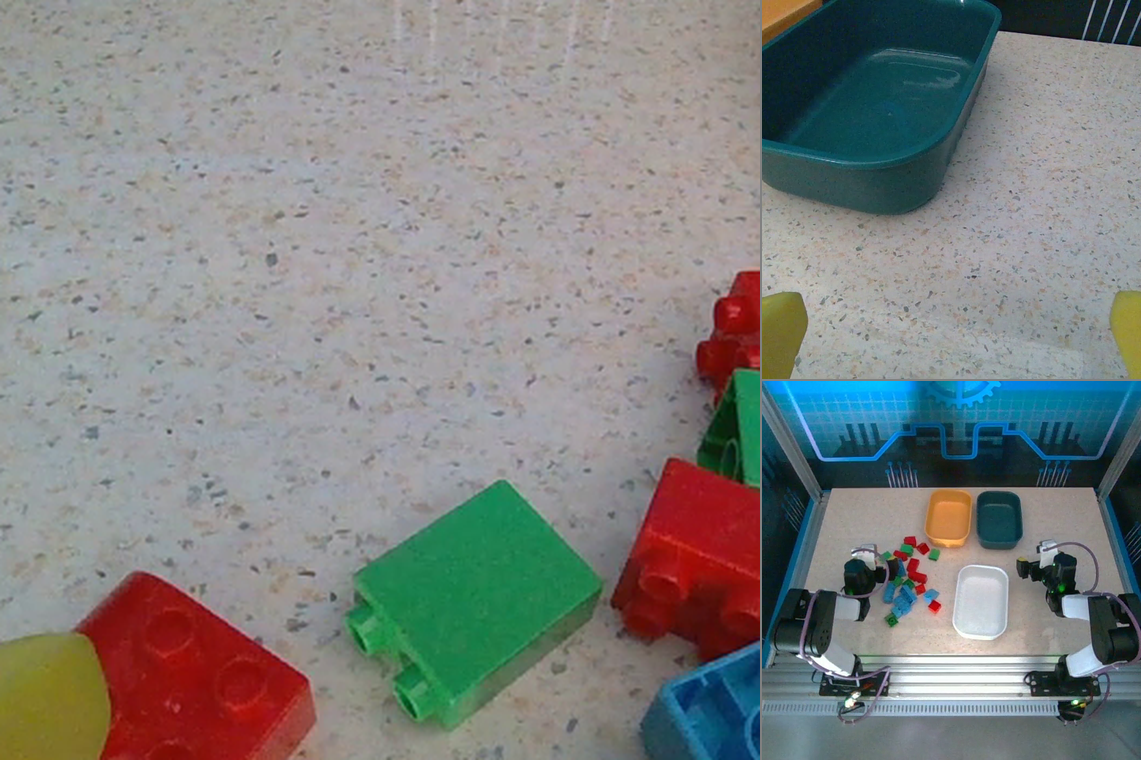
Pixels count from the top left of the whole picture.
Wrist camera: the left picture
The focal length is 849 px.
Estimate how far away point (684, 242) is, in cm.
26.1
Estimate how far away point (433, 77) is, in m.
0.309
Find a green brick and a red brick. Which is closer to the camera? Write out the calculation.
Green brick: pixel (472, 600), depth ≈ 16.0 cm
Red brick: pixel (198, 713), depth ≈ 13.7 cm
Compare the depths: 13.7 < 16.0
Closer to the camera: red brick
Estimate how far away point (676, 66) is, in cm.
33.3
